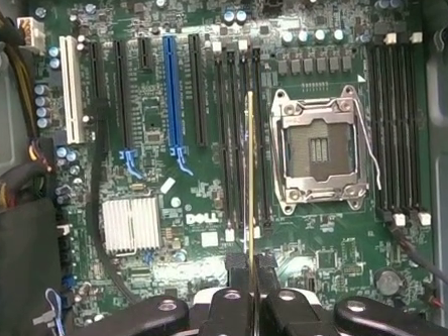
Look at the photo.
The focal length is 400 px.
Question: If the heatsink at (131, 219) started tipping sideways toward the CPU socket, which side of the heatsink, left or right as the camera sees it, would need a brace? Format: JSON
Answer: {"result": "right"}

Question: If this photo were flipped horizontally, which side of the heatsink would the CPU socket appear on, right or left? Format: JSON
Answer: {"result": "left"}

